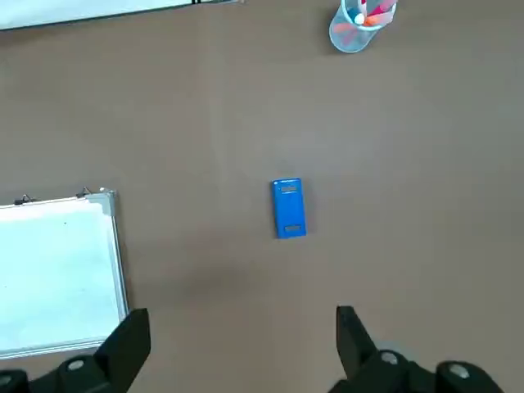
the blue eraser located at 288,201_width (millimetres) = 53
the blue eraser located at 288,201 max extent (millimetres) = 109
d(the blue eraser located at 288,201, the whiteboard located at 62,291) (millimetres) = 471
